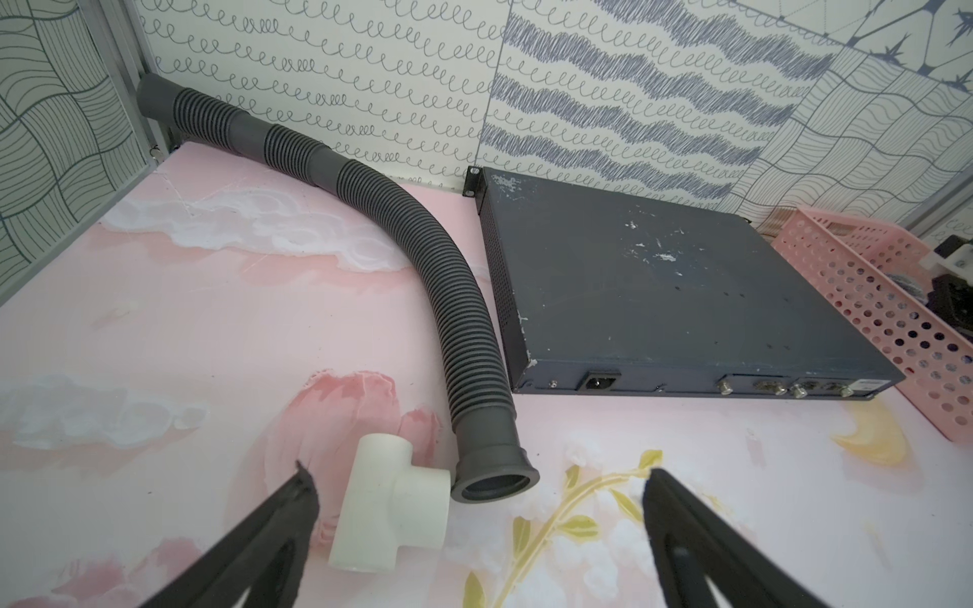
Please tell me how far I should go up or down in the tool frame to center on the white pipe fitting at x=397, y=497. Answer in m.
0.091 m down
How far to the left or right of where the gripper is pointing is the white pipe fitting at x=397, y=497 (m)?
0.047 m to the left
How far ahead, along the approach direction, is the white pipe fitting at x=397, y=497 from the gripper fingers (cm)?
Approximately 6.0 cm
